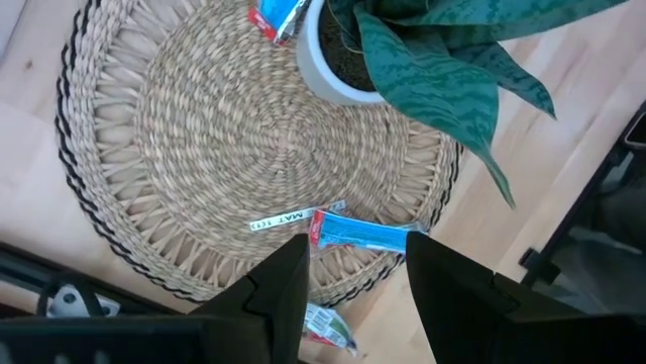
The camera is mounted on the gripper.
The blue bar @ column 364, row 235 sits 312 mm from the camera.
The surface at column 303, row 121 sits 307 mm from the camera.
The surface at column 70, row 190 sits 279 mm from the camera.
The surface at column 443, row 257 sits 84 mm from the camera.
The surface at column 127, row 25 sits 263 mm from the camera.
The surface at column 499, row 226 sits 385 mm from the camera.
